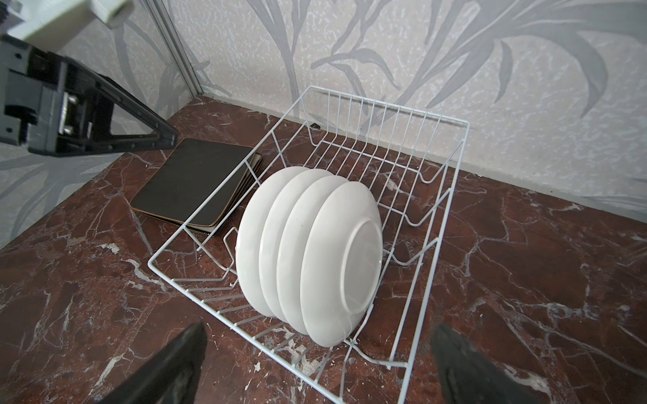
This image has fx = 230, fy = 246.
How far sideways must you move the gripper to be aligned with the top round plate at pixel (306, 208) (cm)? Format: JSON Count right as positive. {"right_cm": -0.7}
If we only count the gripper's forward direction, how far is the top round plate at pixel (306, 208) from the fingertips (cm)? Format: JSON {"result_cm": 16.3}
